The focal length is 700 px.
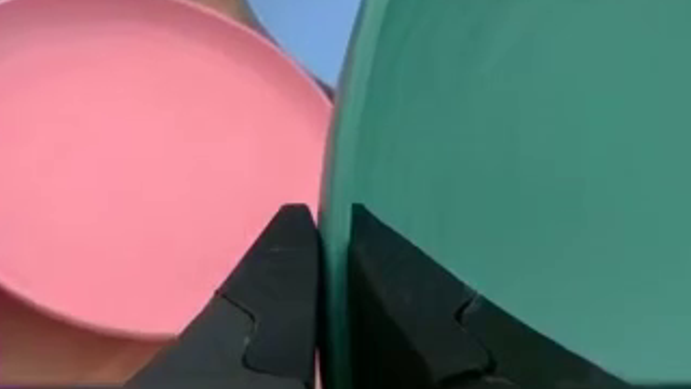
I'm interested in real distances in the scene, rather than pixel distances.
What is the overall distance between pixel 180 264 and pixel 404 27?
193 millimetres

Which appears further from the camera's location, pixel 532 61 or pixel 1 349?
pixel 1 349

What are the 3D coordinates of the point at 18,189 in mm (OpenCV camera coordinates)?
(-137, -2, 280)

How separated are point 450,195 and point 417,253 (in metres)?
0.055

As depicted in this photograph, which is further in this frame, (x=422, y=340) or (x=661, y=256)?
(x=661, y=256)

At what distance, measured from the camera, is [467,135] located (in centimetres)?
14.5

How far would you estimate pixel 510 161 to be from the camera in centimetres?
15.1

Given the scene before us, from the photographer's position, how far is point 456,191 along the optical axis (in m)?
0.144

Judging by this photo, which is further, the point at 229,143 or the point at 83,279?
the point at 229,143

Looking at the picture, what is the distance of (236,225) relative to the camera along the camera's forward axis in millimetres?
320

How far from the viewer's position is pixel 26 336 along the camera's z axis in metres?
0.247

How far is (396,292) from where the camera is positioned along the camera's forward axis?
7.8 centimetres

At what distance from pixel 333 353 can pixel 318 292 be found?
1.5 centimetres

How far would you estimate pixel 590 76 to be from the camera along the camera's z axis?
0.159 m

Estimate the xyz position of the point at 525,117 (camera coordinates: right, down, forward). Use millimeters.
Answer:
(37, -16, 152)

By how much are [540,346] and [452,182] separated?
76 mm

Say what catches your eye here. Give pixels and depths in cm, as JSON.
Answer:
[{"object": "pink plate", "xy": [102, 169], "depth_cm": 30.7}]

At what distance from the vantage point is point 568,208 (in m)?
0.157
